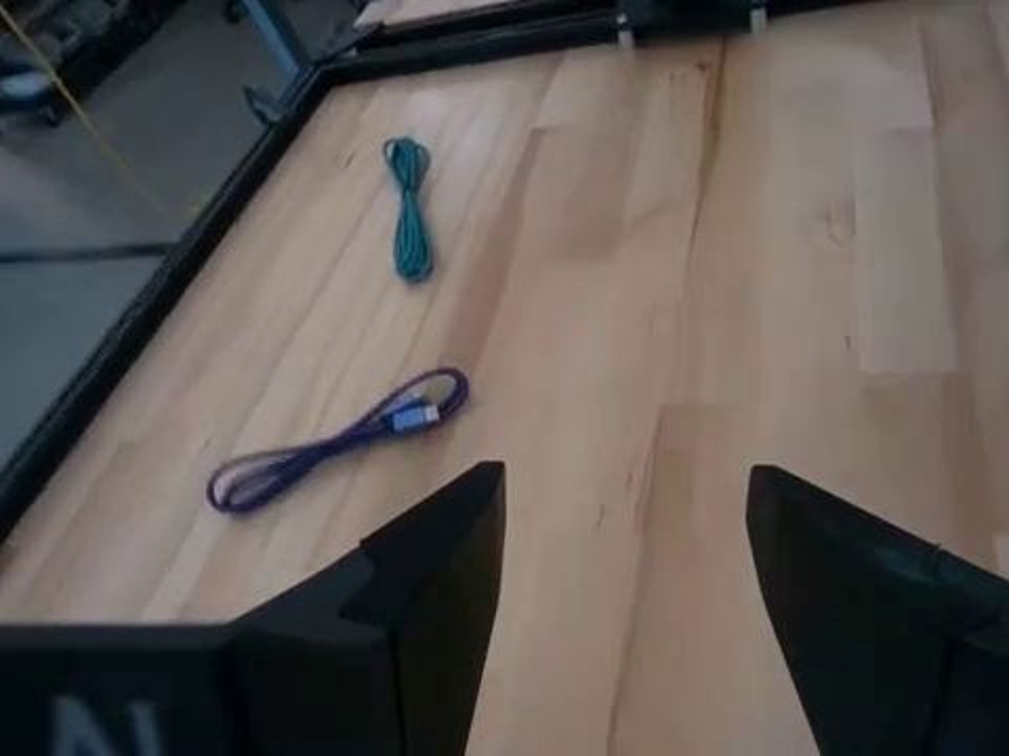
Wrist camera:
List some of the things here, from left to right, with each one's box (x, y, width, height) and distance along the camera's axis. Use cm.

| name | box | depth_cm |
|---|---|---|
| purple cable | [206, 368, 263, 146] | 37.4 |
| teal cable | [383, 136, 50, 148] | 52.6 |

